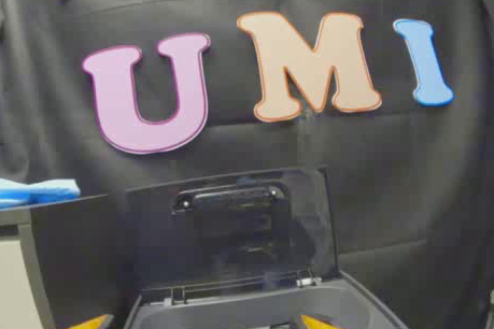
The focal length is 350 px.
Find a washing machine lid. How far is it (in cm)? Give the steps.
Pixel: (233, 234)
Edge pixels: (135, 246), (330, 220)
Apparent span = sqrt((330 - 135)^2 + (246 - 220)^2) = 197 px
True span: about 32.8 cm
Distance = focal length * true span / apparent span = 350 * 32.8 / 197 = 58.3 cm
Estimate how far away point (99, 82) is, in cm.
75.3
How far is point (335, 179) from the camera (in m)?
0.765
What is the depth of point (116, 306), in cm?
48.6
